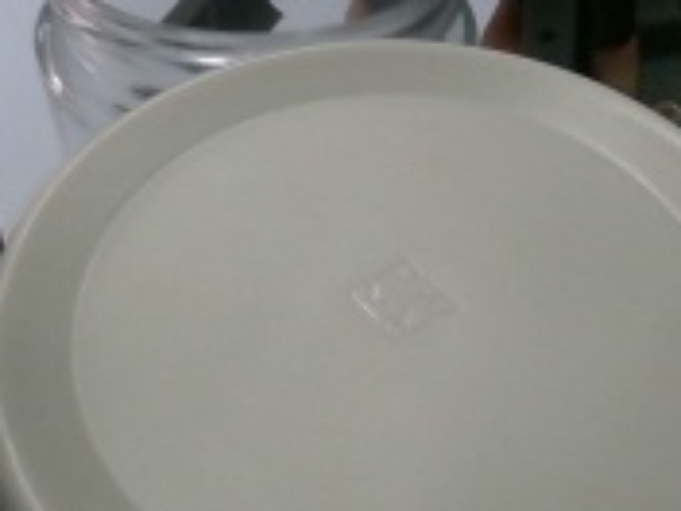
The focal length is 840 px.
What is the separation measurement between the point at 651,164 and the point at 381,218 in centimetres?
2.9

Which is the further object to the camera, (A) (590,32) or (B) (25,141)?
(B) (25,141)

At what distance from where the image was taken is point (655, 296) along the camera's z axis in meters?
0.079

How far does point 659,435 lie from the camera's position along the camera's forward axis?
70 millimetres

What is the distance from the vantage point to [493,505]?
0.067 meters

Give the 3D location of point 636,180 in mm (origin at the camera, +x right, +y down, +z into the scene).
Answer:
(31, -8, 88)

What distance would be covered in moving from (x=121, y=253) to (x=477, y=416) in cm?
3.7

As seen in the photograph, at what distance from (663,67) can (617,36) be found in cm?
2.9

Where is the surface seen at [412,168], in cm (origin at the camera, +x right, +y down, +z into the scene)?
(0.8, -0.9, 8.9)

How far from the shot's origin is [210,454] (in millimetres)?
69

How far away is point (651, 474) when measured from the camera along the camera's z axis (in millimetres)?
68

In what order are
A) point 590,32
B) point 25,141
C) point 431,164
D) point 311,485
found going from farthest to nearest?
point 25,141
point 590,32
point 431,164
point 311,485

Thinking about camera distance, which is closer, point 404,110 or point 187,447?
point 187,447

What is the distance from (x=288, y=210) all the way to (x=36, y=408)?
3.1cm

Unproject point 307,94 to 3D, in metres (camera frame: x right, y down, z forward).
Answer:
(-0.004, -0.018, 0.096)

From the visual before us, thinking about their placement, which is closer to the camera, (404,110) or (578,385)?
(578,385)

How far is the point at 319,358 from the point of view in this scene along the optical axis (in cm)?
7.5

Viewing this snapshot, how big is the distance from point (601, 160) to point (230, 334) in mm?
43

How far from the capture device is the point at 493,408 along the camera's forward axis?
0.237 ft

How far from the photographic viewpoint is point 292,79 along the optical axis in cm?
9.7

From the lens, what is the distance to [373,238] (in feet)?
0.275

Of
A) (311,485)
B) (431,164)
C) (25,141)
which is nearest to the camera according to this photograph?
(311,485)
